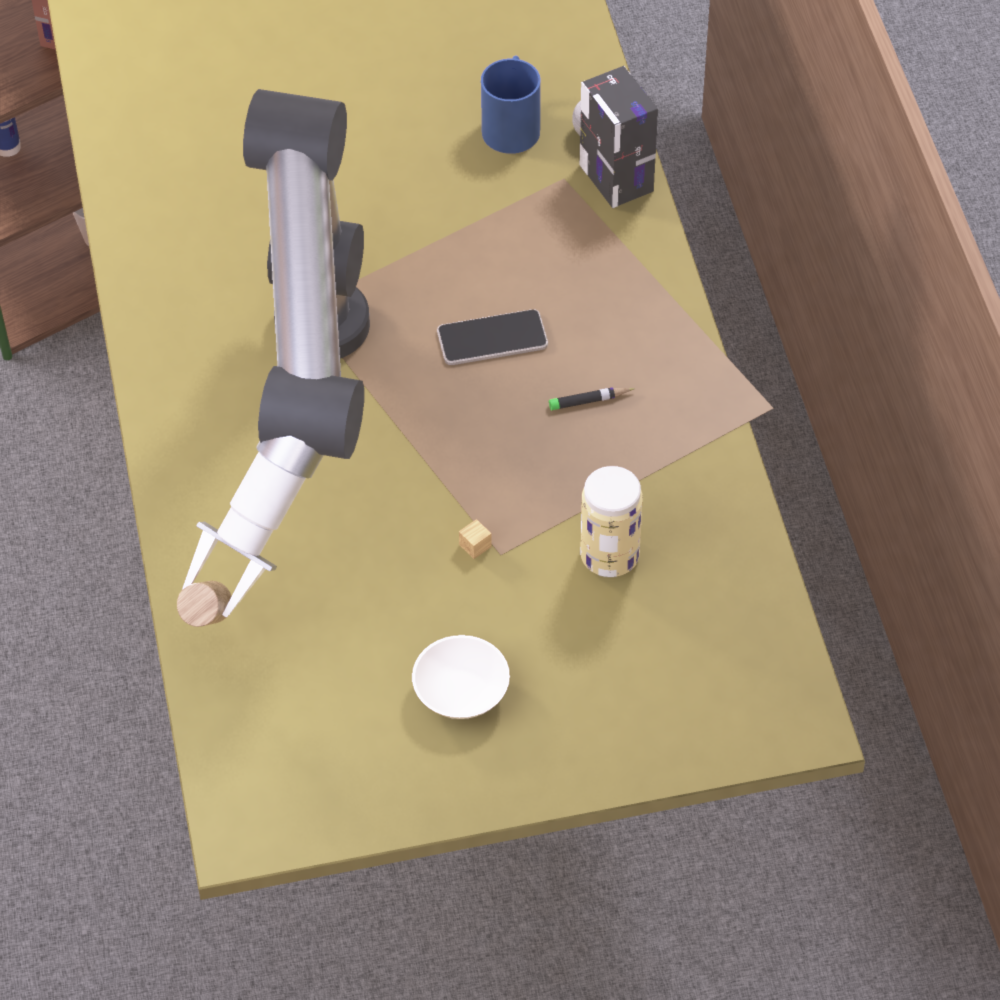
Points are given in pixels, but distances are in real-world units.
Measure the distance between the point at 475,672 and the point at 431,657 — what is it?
5.8cm

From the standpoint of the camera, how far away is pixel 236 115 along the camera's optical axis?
401.4cm

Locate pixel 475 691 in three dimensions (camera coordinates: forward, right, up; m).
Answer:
(3.421, -0.030, -0.236)

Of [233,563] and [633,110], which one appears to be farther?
[633,110]

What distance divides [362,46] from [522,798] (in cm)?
129.8

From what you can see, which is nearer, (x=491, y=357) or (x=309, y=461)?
(x=309, y=461)

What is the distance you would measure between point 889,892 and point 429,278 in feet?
3.787

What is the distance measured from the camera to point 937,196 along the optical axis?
12.164 ft

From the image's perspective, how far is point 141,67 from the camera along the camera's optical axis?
4.073m

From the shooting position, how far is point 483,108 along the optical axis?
154.58 inches

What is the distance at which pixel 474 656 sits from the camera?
3440mm

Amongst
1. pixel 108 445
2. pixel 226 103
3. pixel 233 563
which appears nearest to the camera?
pixel 233 563

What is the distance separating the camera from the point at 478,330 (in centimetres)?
375.8

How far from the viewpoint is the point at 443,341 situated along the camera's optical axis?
147.51 inches

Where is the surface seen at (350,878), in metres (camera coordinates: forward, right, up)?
(4.144, -0.223, -0.565)

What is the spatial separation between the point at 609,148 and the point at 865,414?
71.4 cm

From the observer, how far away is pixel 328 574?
11.589 feet
